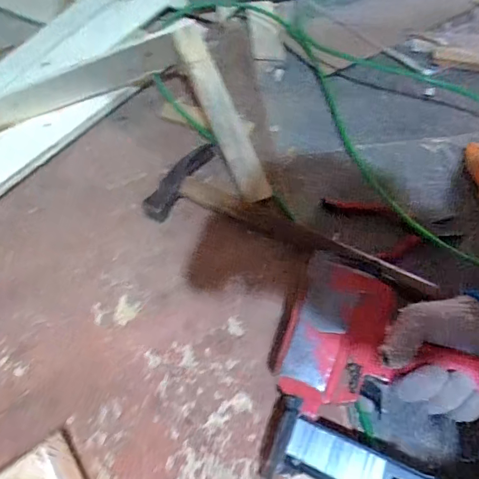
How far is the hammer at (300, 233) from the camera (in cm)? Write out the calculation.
Edges: (142, 205), (439, 289)
Real size across the view ~ 43.1 cm
Apparent size = sqrt((439 - 142)**2 + (289 - 205)**2) = 309 px
Focal length ~ 390 px
Depth = focal length * real size / apparent size = 390 * 43.1 / 309 = 54.4 cm
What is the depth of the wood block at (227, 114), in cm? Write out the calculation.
Edges: (183, 27), (260, 200)
Real size across the view ~ 27.6 cm
Apparent size = sqrt((260 - 183)**2 + (200 - 27)**2) = 189 px
Depth = focal length * real size / apparent size = 390 * 27.6 / 189 = 57.0 cm
